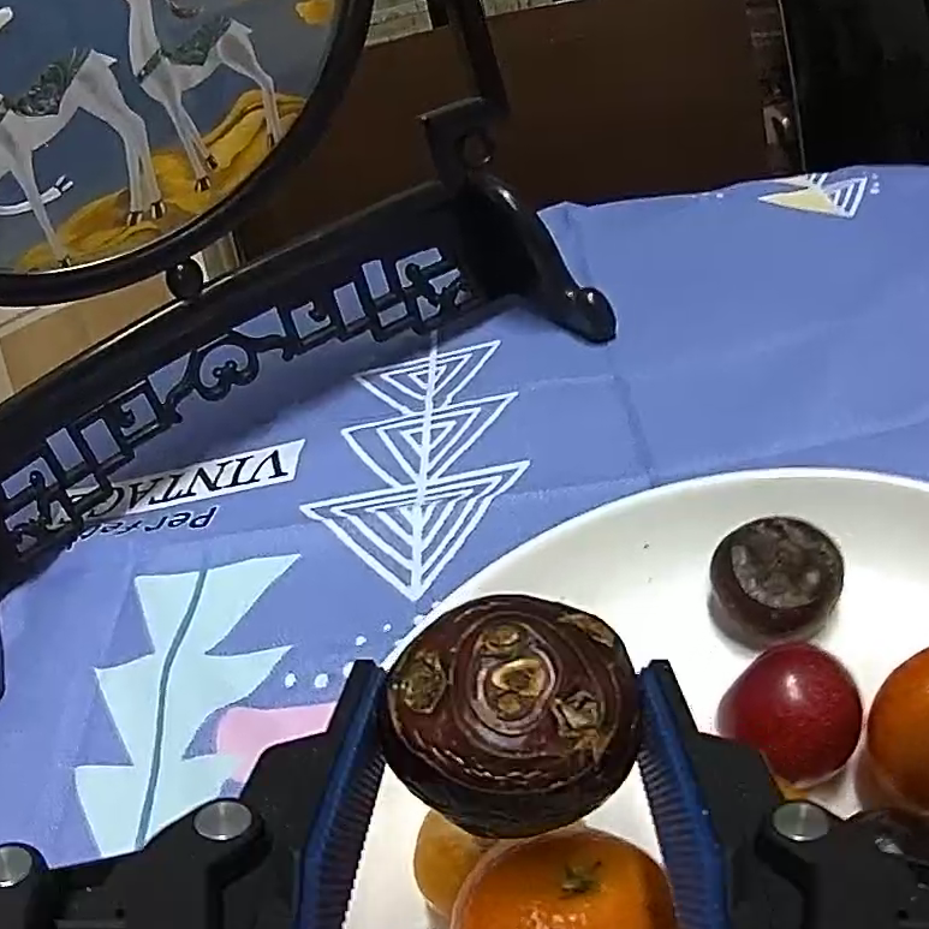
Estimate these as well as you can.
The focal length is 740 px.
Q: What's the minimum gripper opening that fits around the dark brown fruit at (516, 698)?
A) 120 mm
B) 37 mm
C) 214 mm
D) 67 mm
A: B
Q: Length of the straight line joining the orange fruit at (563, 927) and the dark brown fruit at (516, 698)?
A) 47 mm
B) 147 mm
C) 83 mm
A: A
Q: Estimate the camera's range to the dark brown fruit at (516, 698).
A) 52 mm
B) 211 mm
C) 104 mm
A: C
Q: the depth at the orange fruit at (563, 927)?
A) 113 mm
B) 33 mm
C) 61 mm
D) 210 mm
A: A
